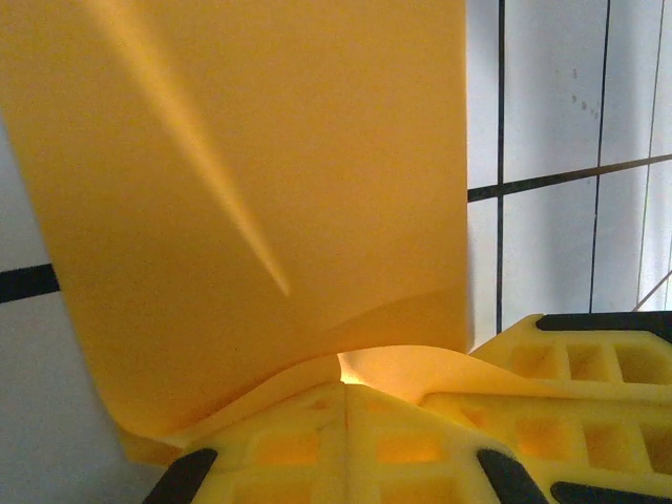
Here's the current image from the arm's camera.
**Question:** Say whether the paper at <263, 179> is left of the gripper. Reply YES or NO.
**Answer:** YES.

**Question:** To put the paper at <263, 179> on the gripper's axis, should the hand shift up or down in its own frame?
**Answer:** Up.

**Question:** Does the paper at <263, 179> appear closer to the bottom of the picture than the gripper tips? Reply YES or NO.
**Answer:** NO.

